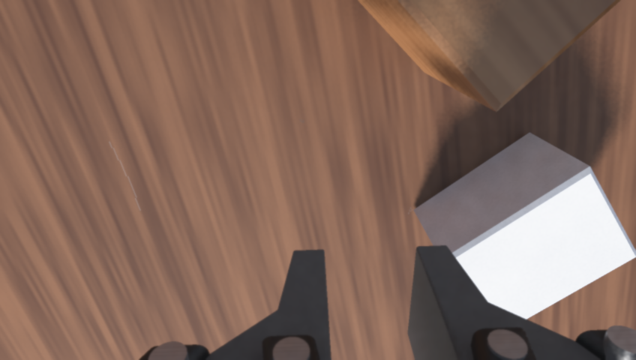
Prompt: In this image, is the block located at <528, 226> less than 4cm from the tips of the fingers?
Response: No.

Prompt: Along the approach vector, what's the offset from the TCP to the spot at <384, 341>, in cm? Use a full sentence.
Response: Along the tool axis, the spot at <384, 341> sits beyond the tool tip by 6.1cm.

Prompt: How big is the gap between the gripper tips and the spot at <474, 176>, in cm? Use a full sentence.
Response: From the end effector fingertips to the spot at <474, 176> it is 7.6cm.

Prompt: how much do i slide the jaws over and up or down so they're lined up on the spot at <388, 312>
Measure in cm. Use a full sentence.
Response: The sideways and vertical offset from the gripper's axis to the spot at <388, 312> is 2.0cm right and 6.5cm down.

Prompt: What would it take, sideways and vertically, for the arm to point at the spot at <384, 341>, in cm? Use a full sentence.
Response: Centering the claw on the spot at <384, 341> means moving it 1.9cm right and 8.0cm down.

